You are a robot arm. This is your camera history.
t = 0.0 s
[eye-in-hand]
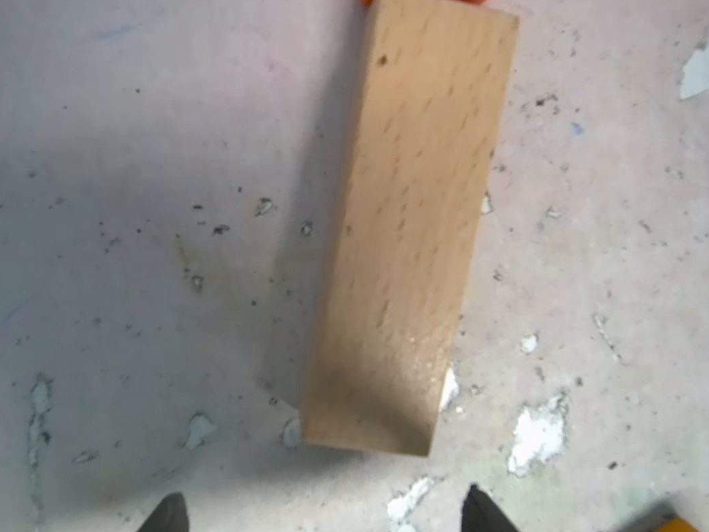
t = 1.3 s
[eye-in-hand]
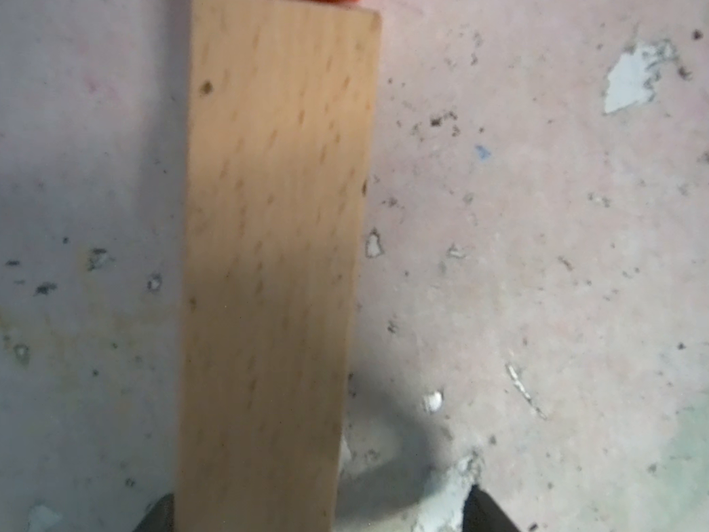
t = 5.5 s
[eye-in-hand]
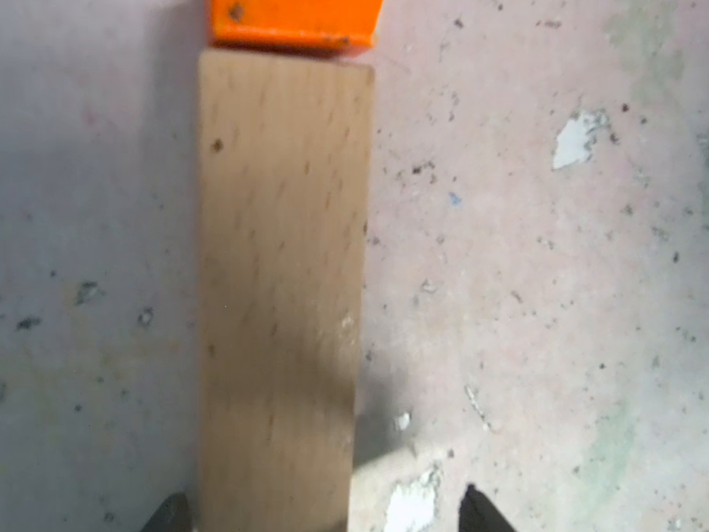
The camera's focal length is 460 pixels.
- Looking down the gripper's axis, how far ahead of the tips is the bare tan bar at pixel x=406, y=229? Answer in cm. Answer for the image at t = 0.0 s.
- approx. 2.1 cm
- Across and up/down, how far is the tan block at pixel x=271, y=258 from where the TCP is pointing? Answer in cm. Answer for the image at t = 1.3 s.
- left 0.9 cm and up 5.2 cm
